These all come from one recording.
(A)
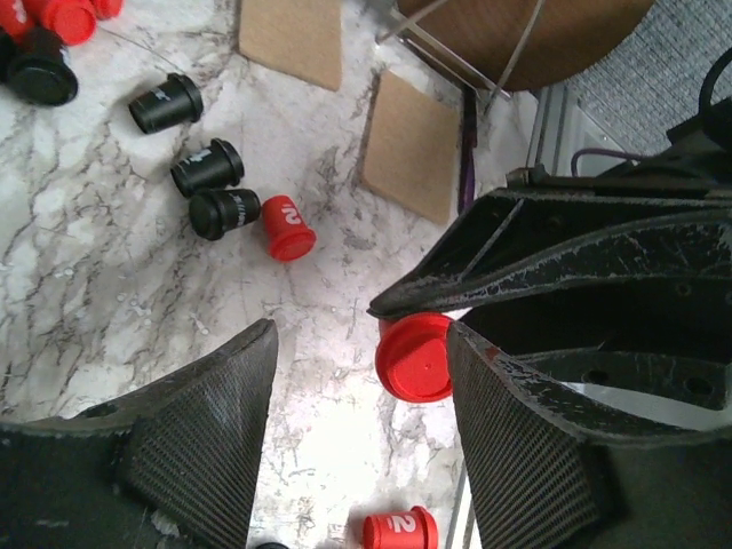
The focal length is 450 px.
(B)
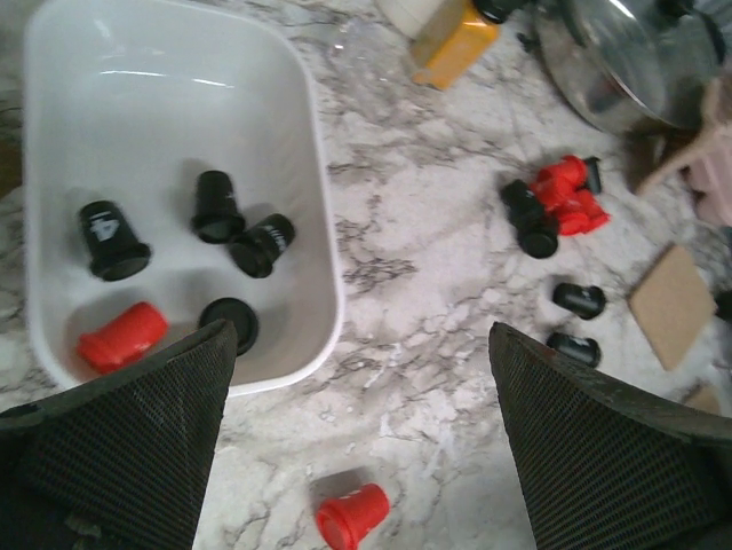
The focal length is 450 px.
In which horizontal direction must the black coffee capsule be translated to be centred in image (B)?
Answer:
right
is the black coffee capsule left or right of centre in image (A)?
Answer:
left
